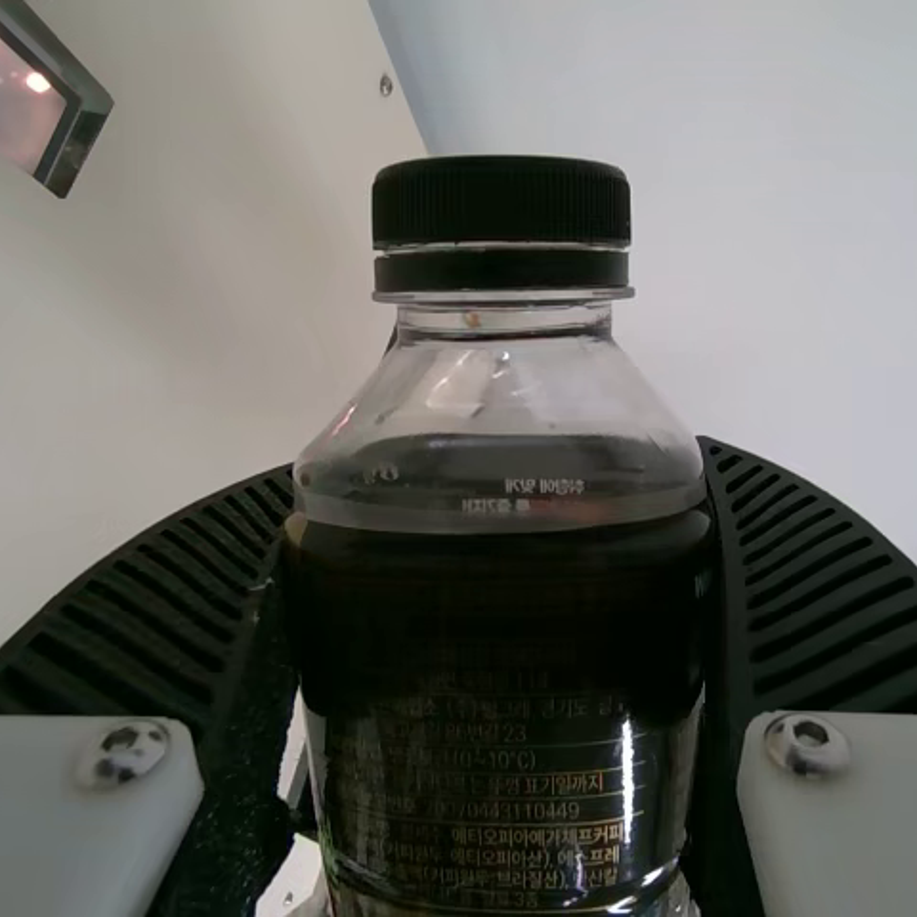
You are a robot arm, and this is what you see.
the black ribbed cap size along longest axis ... 0.035 m
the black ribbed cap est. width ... 0.010 m
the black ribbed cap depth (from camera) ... 0.096 m
